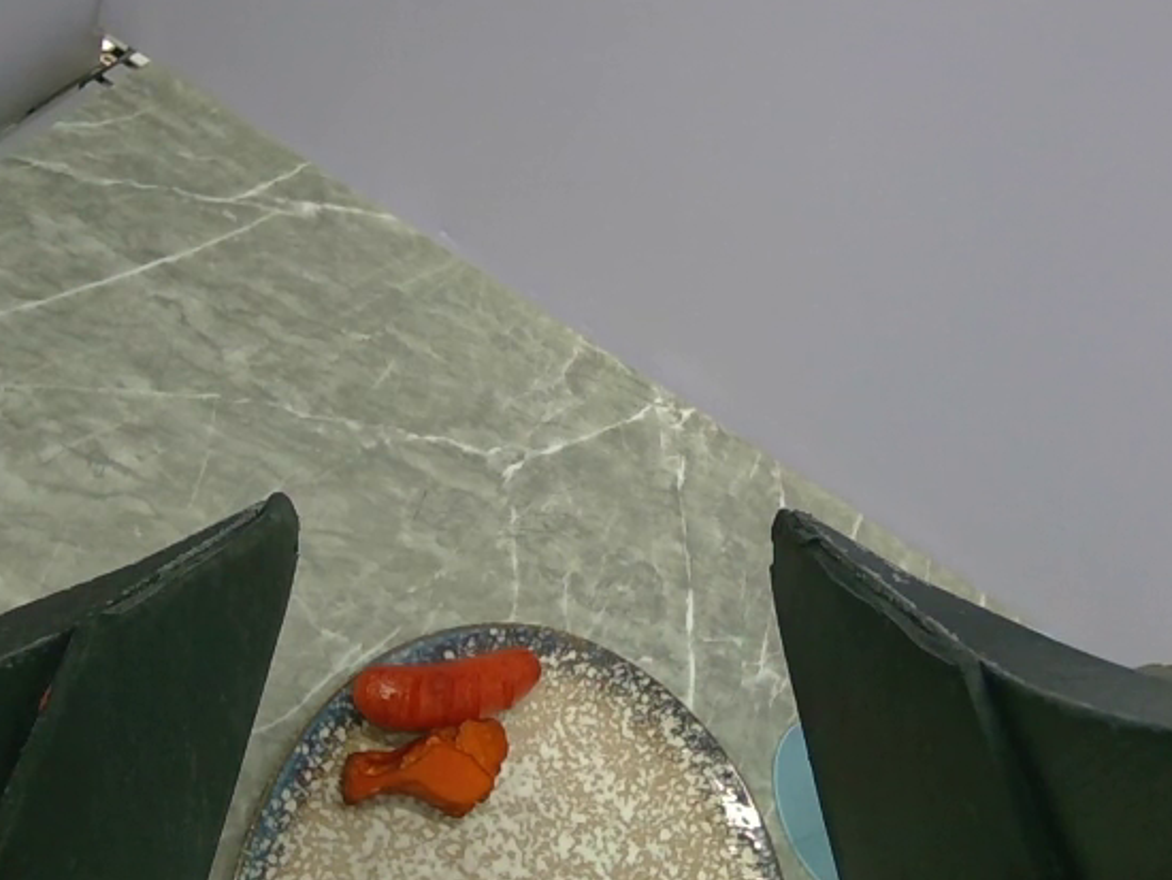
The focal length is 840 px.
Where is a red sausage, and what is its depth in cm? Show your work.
Location: (408, 697)
Edges: (444, 663), (452, 722)
Size in pixels = sqrt((452 - 444)^2 + (722 - 663)^2) = 60 px
True size ≈ 2.5 cm
Distance from the camera = focal length * true size / size in pixels = 840 * 2.5 / 60 = 35.0 cm
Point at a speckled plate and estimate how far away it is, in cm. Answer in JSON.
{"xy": [621, 819], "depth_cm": 40.6}
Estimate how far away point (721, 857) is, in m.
0.423
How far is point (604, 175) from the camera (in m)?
0.548
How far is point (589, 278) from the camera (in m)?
0.598
